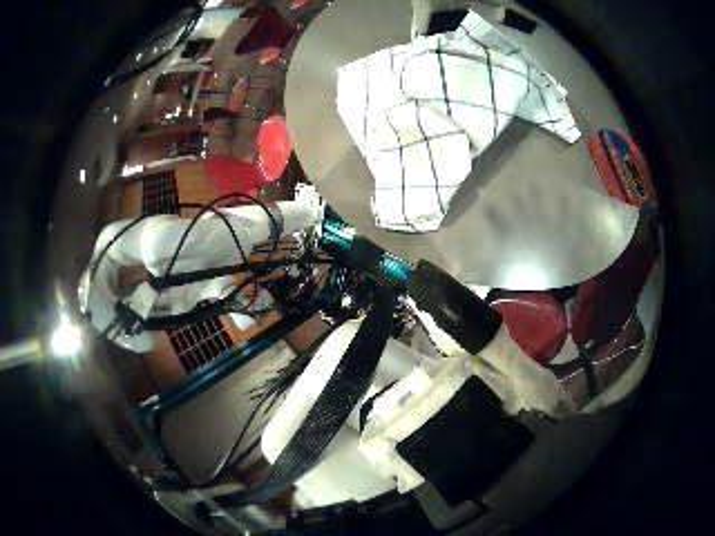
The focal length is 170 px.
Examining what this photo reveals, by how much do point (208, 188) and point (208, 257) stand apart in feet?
12.070

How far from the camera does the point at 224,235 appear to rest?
24.7 centimetres

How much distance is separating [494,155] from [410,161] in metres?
0.137

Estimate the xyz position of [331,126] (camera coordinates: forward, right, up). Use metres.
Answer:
(0.303, -0.052, 0.298)

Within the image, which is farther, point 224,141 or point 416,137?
point 224,141

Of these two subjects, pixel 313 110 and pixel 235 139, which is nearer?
pixel 313 110

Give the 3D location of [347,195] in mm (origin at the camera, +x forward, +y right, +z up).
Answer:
(346, -18, 145)

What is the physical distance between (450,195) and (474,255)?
0.129 meters

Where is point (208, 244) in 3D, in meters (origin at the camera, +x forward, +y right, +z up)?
(0.220, -0.237, 0.031)

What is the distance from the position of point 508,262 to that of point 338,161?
14.58 inches

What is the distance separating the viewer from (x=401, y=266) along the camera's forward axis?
434 millimetres

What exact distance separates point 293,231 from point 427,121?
0.412 metres

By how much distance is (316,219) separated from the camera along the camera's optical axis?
511 mm

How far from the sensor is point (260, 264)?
0.283 meters

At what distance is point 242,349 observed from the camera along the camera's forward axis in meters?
0.434

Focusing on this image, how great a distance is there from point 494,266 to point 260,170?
1383 millimetres

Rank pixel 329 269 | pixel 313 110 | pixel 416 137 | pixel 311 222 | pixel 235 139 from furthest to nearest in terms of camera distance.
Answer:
pixel 235 139, pixel 329 269, pixel 311 222, pixel 313 110, pixel 416 137

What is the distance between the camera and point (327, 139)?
1.056 feet

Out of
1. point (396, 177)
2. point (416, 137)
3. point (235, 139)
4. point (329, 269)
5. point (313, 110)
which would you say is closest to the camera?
point (416, 137)

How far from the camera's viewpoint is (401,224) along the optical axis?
25.9 centimetres

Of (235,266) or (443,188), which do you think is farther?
(235,266)

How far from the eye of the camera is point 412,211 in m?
0.228

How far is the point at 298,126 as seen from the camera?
347 millimetres
